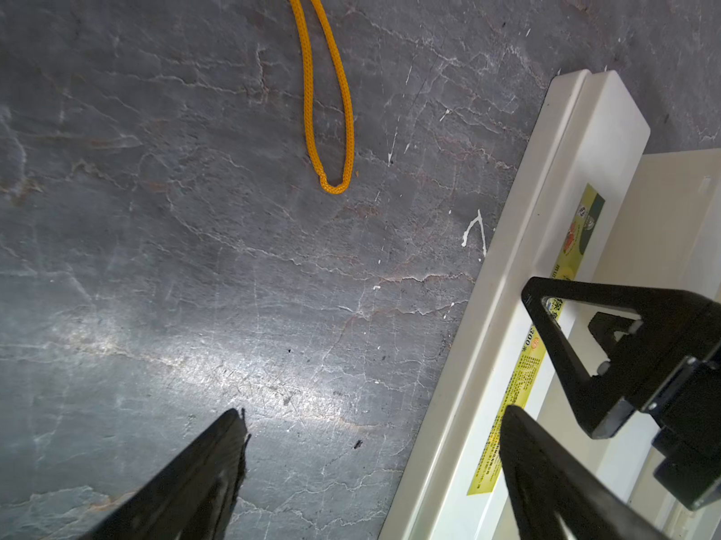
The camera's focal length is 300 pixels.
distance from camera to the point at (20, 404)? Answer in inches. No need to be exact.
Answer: Approximately 5 inches.
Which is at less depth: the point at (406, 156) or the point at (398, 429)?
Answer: The point at (406, 156).
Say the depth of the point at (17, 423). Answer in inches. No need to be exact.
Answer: Approximately 5 inches.
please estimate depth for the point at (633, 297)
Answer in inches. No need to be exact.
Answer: Approximately 5 inches.
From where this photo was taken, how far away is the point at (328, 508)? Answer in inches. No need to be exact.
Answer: Approximately 8 inches.
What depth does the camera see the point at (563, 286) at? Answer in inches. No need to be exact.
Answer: Approximately 6 inches.
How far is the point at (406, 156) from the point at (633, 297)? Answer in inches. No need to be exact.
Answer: Approximately 5 inches.
